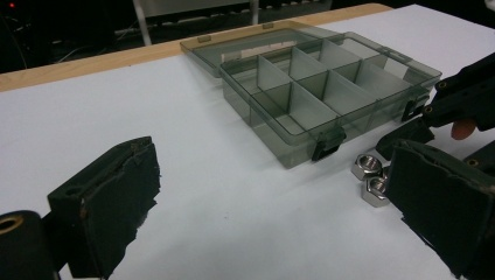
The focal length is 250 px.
Horizontal move in the image needed to bring the lid to the dark translucent compartment box at <319, 84>: right.
The nut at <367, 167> lies, in relation to the lid, on the right side of it in the image.
Considering only the image's vertical axis, the way the nut lies from the lid is down.
With the nut as reference, camera depth of the lid: farther.
The nut is the target; the vertical direction the dark translucent compartment box at <319, 84> needs to travel in the image is down.
